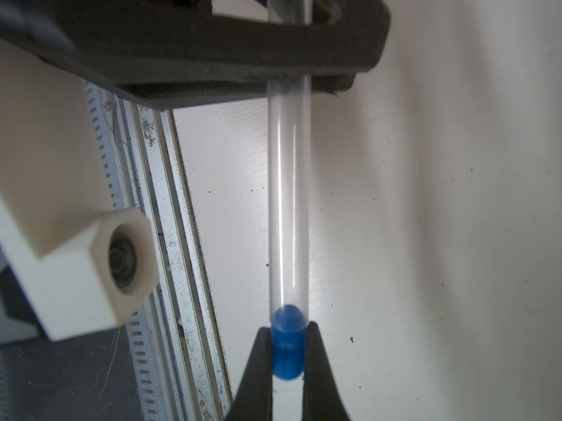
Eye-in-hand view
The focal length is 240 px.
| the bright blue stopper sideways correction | Right 0.3 cm. |
